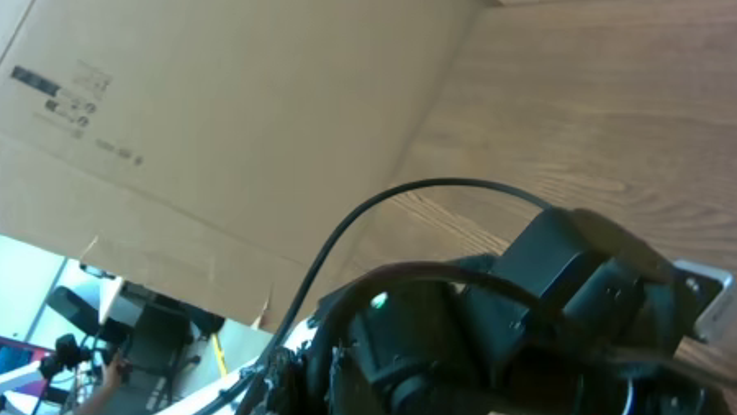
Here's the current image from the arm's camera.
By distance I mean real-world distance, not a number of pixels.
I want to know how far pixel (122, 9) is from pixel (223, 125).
Around 23.7cm.
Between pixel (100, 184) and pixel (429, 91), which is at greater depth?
That's pixel (429, 91).
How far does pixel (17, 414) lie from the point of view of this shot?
Depth: 218.4cm.
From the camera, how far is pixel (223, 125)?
The camera is 87.7cm from pixel (223, 125).
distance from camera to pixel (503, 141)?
I'd estimate 82.6cm.
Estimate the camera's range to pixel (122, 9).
Close to 76.9cm.
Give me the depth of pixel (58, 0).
Roughly 73.0cm from the viewpoint.
